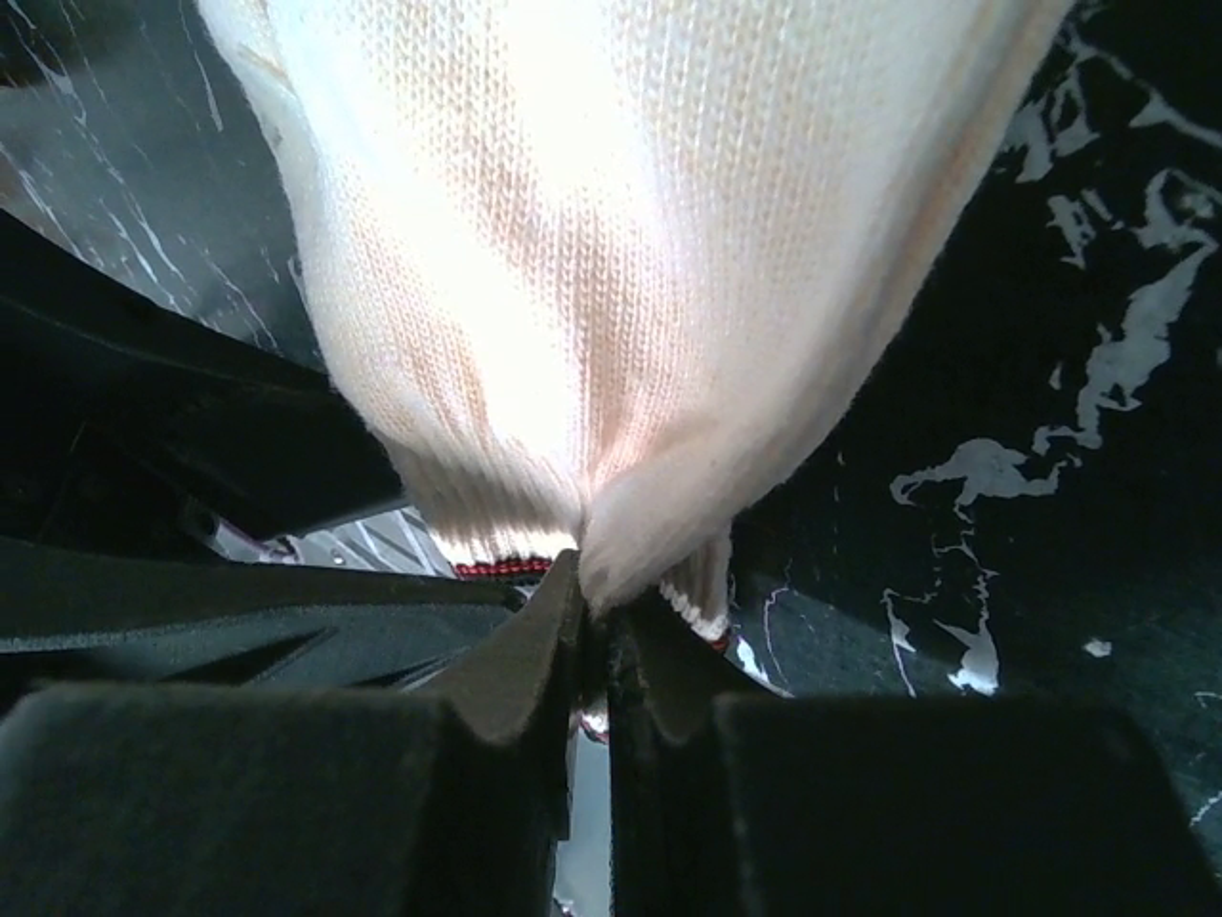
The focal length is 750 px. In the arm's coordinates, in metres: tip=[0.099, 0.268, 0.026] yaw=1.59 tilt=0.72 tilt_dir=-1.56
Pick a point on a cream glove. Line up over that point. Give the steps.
Cream glove: pixel (621, 239)
Where the gripper would land: (649, 518)
Gap right in the image ≈ 0.002 m
Gap up in the image ≈ 0.073 m
Image right, in the arm's axes = (cos(yaw), sin(yaw)) = (cos(1.59), sin(1.59)) = (-0.019, 1.000)
Image up, in the arm's axes = (-sin(yaw), cos(yaw)) = (-1.000, -0.019)
Move = gap right × image right + gap up × image up = 0.002 × (-0.019, 1.000) + 0.073 × (-1.000, -0.019) = (-0.073, 0.001) m
Target = tip + move = (0.099, 0.268) + (-0.073, 0.001) = (0.026, 0.269) m
Distance to move = √((-0.073)² + 0.001²) = 0.073 m
Lined up to begin with (within 0.02 m)? 0.073 ≥ 0.02, so no
